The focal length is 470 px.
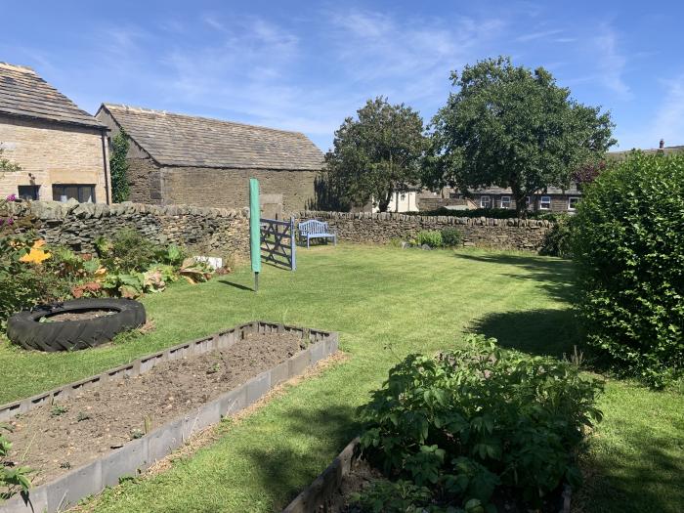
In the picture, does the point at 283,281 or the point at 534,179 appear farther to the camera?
the point at 534,179

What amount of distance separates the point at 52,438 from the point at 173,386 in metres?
1.33

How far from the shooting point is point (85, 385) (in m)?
5.11

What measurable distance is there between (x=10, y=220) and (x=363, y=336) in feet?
20.2

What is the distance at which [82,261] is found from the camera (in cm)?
1013

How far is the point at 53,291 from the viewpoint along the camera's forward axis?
823 centimetres

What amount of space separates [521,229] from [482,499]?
746 inches

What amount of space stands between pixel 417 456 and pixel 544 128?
76.7ft

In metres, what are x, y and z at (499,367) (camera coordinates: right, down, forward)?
(1.42, 1.00, 4.19)

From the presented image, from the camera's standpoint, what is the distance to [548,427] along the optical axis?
3.30 metres

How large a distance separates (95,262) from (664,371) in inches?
413

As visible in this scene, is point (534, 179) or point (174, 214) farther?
point (534, 179)

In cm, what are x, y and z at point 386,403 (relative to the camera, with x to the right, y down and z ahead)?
(35, 115, 365)

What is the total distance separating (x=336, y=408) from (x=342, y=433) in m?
0.54

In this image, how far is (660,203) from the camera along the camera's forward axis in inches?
221

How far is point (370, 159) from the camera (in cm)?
2788

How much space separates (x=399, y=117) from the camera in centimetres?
2780

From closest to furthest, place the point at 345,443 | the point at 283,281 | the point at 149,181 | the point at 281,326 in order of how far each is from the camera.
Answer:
the point at 345,443, the point at 281,326, the point at 283,281, the point at 149,181

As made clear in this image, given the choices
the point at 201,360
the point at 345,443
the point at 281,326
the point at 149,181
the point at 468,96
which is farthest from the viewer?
the point at 468,96

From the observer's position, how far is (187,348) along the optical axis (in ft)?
20.9

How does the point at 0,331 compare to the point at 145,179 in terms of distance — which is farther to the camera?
the point at 145,179

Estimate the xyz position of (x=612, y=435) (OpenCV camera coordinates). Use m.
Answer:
(2.61, 1.73, 4.49)

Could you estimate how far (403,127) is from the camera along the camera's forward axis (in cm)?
2773
